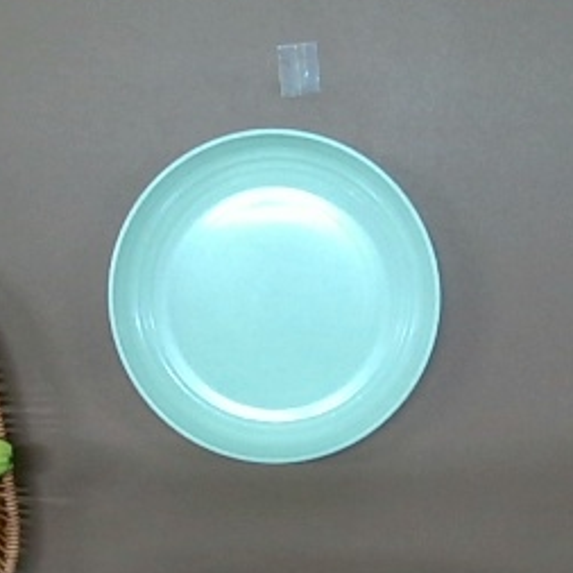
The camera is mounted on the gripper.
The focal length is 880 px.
Query: Let's figure out how wide the mint-green plate at (272, 275) is.
Result: Side to side, the width of the mint-green plate at (272, 275) is about 196mm.
